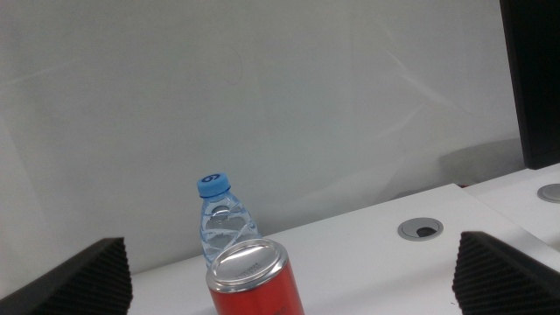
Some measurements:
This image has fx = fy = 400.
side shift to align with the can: Left 2.9 cm.
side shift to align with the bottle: Left 6.0 cm.
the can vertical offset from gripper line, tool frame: Down 11.0 cm.
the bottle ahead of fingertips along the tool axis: 25.4 cm.
